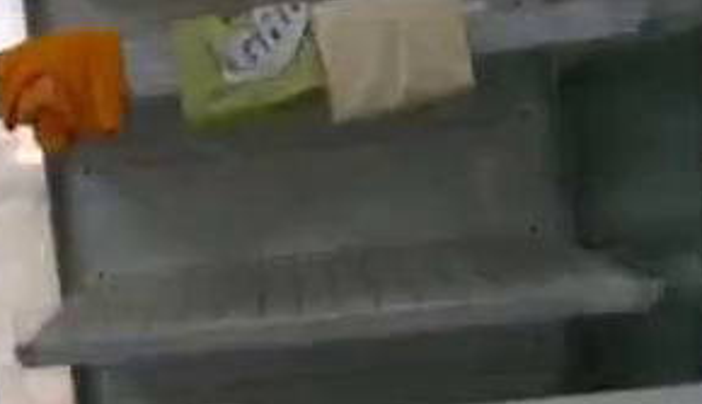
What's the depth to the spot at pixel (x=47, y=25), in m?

1.44 metres

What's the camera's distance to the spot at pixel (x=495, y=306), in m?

1.12 metres

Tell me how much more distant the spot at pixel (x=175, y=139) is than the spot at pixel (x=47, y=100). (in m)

0.40 metres

